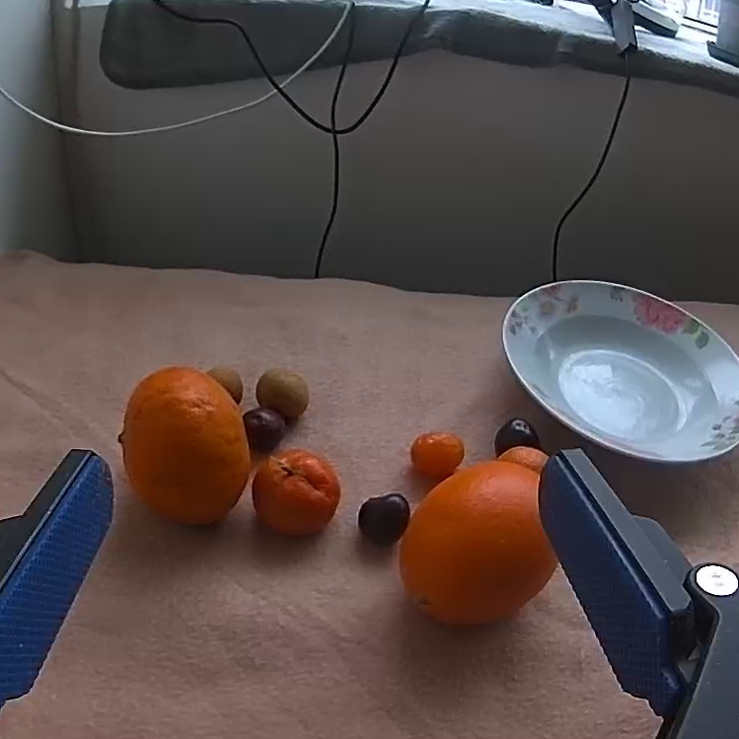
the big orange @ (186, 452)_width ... 5.5 centimetres
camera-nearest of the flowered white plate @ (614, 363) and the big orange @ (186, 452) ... The big orange
